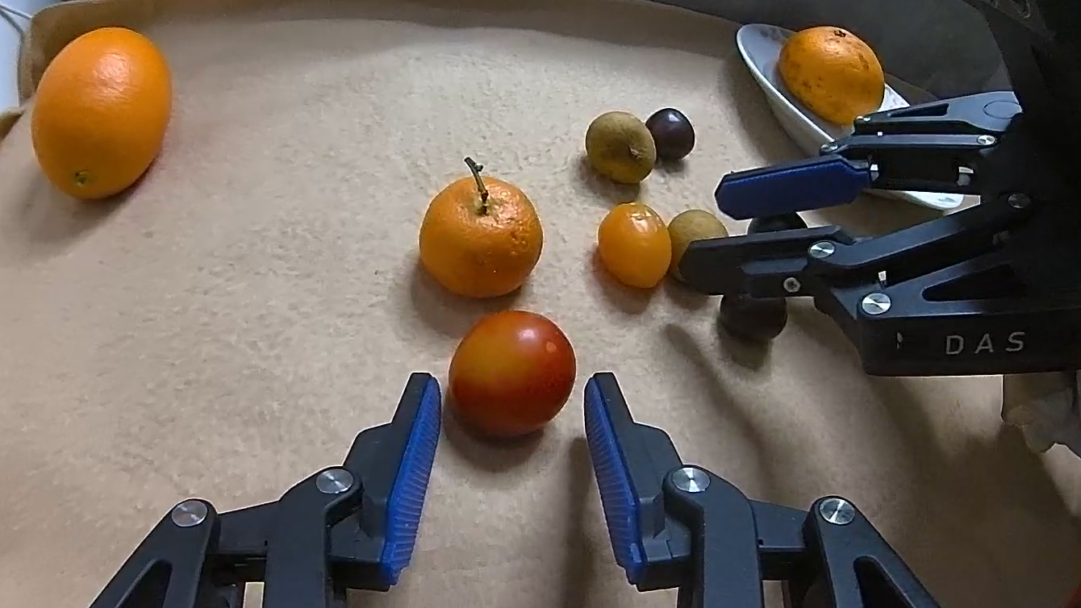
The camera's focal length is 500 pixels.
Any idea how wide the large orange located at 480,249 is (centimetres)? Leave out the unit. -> 3.5
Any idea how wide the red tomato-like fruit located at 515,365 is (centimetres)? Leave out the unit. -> 2.9
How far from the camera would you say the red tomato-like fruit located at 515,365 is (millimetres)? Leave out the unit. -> 113
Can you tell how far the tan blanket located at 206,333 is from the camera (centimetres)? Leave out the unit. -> 12.6
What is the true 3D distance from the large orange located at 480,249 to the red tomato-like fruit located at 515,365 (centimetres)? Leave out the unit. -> 3.7
